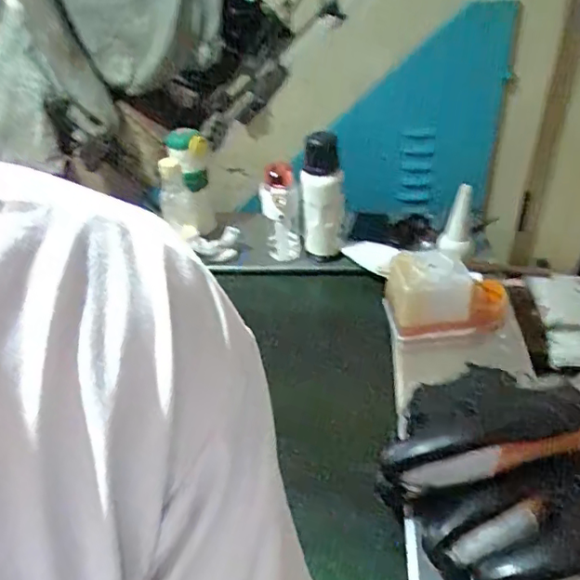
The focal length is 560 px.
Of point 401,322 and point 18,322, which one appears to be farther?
point 401,322

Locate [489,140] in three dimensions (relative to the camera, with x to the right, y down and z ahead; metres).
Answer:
(0.368, -0.276, 1.032)

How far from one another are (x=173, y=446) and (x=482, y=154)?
40.07 inches

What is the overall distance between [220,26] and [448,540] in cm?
118.4

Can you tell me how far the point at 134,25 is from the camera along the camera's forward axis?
1.333 metres

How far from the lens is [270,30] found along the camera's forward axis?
4.205 feet

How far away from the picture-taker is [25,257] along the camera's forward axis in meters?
0.192

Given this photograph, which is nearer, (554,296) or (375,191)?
(554,296)

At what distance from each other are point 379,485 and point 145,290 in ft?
1.743

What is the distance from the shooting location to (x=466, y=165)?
1160 millimetres

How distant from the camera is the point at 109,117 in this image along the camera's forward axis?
1.449 m

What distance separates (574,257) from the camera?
1.634m

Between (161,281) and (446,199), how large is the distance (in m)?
1.181

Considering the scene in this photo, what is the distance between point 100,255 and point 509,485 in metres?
0.579

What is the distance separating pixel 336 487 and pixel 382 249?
0.511 metres

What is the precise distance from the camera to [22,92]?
4.967ft

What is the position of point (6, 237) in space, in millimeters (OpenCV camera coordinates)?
(-98, -18, 192)

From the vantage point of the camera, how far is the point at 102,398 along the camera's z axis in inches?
7.69

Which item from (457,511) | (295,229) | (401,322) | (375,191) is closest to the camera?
(457,511)

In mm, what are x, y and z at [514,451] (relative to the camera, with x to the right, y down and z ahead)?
(250, 179, 621)

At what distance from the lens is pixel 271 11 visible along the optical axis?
1.378m

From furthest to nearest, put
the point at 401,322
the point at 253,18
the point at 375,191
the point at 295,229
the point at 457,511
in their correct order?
the point at 375,191
the point at 253,18
the point at 295,229
the point at 401,322
the point at 457,511

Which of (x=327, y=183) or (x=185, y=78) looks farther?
(x=185, y=78)
